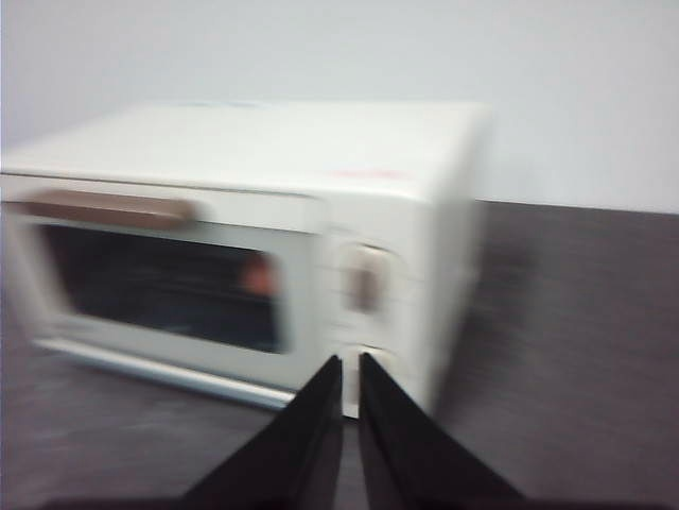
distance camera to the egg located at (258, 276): 32 cm
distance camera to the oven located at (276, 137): 36 cm
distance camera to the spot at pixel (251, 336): 35 cm
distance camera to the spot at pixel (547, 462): 34 cm
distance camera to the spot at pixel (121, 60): 77 cm
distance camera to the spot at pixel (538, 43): 61 cm
